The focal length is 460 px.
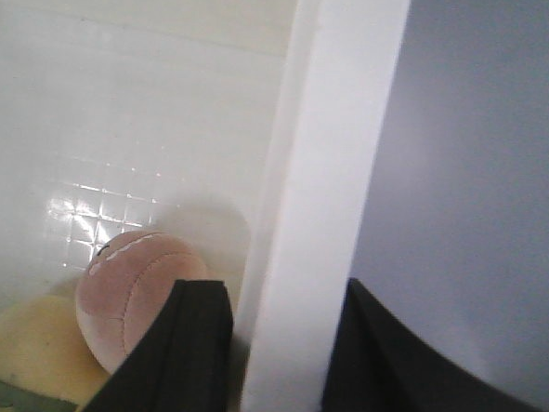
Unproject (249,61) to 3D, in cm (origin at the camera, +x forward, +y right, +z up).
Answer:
(30.1, -1.7, 9.6)

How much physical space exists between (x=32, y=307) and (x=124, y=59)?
16.6 cm

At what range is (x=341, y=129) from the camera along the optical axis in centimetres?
8.1

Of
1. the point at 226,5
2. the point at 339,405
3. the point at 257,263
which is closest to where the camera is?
the point at 339,405

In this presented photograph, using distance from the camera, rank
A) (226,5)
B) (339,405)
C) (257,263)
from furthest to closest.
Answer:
(226,5) > (257,263) > (339,405)

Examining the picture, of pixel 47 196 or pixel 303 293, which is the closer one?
pixel 303 293

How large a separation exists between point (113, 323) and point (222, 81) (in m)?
0.164

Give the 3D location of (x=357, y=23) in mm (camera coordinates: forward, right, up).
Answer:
(79, 14, 31)

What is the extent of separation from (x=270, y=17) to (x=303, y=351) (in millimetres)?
201

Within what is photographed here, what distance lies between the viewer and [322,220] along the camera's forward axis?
0.271 ft

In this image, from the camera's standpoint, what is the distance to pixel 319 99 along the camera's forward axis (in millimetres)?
80

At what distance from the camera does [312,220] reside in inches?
3.25

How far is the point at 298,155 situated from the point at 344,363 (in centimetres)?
3.9

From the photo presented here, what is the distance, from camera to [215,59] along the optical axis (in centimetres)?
30.1

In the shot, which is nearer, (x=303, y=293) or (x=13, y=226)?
(x=303, y=293)

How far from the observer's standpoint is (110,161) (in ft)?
1.030

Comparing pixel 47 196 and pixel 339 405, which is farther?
pixel 47 196

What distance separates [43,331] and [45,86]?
0.533ft

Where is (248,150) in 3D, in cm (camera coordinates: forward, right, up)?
(31.1, -1.8, 3.8)

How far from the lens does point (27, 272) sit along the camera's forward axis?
0.320 m

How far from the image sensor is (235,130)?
0.309m

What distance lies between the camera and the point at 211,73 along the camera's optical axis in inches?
11.93

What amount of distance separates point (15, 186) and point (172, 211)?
4.38 inches
